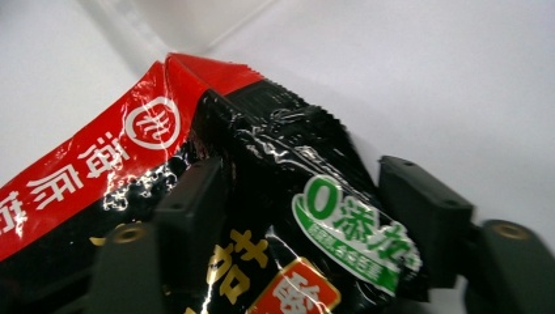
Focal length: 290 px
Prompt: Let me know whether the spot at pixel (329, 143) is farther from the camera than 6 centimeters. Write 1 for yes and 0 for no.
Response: 1

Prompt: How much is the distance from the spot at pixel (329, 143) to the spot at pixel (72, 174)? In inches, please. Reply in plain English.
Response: Measured in 3D, the distance from the spot at pixel (329, 143) to the spot at pixel (72, 174) is 4.1 inches.

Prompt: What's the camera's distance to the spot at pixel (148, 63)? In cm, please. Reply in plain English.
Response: The spot at pixel (148, 63) sits 19.3 centimeters from the camera.

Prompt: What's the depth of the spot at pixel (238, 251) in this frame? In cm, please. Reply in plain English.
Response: The spot at pixel (238, 251) appears at a camera distance of 9.1 centimeters.

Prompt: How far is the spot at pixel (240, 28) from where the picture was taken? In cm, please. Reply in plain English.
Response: The camera sees the spot at pixel (240, 28) at a depth of 18.6 centimeters.

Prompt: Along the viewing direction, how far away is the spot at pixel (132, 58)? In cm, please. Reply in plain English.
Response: The estimated depth of the spot at pixel (132, 58) from the camera is 20.0 centimeters.

